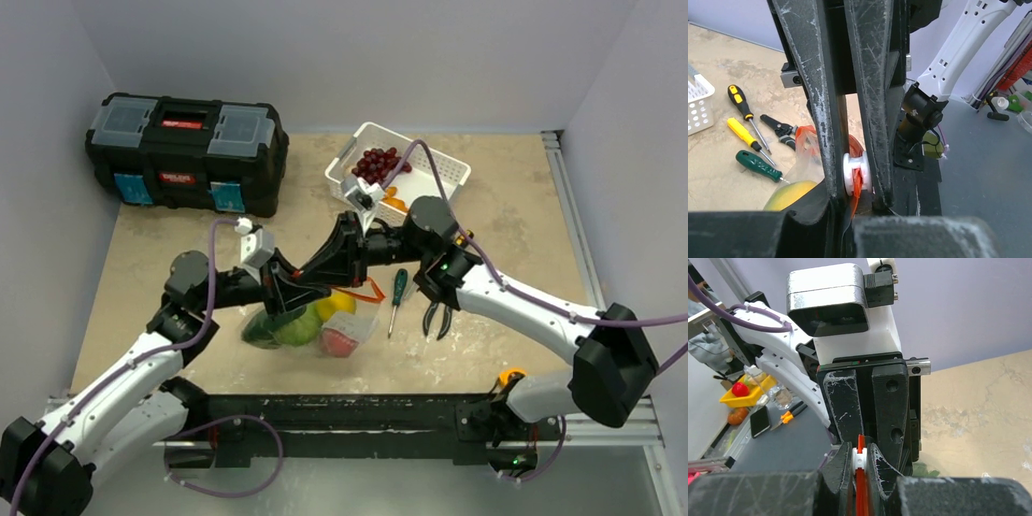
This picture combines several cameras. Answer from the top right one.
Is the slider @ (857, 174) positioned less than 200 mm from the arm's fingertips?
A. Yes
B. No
A
